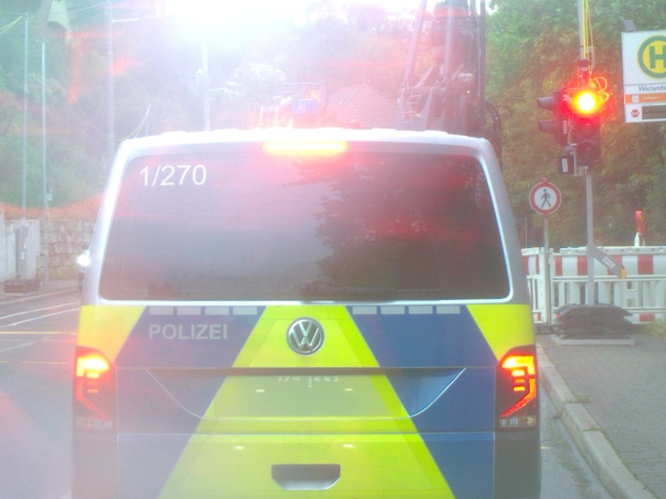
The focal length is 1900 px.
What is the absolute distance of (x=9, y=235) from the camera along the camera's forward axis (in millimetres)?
47004

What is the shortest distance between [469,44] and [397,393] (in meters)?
51.5

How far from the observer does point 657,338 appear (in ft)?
76.5

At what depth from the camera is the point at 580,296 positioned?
2635 cm

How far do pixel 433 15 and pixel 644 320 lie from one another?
34.6 m

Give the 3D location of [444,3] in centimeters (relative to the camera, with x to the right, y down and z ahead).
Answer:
(338, -742, 5764)

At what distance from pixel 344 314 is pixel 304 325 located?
0.51 ft

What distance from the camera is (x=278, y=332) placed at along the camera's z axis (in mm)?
6991

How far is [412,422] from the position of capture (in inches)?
275

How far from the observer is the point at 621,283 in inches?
953

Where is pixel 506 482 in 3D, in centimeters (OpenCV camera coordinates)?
(64, 86, 703)

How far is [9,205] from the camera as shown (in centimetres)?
4641

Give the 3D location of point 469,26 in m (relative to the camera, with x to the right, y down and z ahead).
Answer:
(4.10, -6.63, 57.01)

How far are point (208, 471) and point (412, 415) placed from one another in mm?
781

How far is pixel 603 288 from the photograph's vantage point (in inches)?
888

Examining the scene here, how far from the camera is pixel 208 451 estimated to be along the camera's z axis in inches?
274
